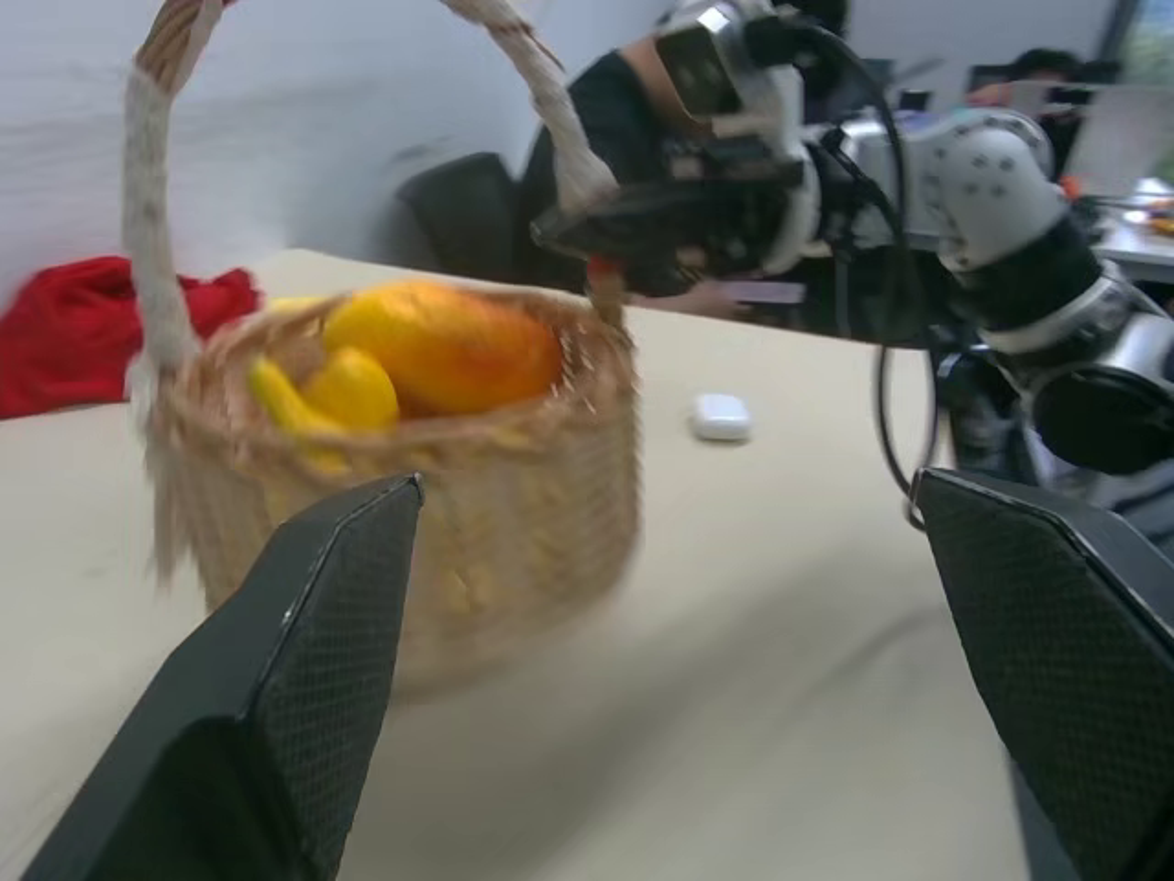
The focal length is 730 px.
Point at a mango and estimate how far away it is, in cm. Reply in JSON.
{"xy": [463, 353], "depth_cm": 30.6}
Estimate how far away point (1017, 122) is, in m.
0.335
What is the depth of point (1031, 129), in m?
0.337
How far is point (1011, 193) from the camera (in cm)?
32.6
